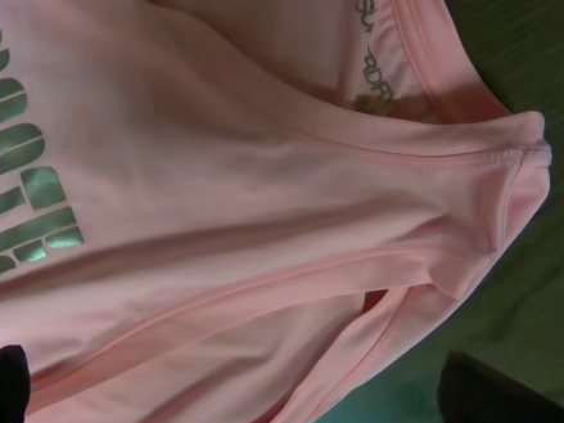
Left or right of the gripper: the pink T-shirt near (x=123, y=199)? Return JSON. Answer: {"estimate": "left"}
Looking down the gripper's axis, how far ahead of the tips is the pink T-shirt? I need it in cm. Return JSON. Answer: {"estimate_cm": 11.4}
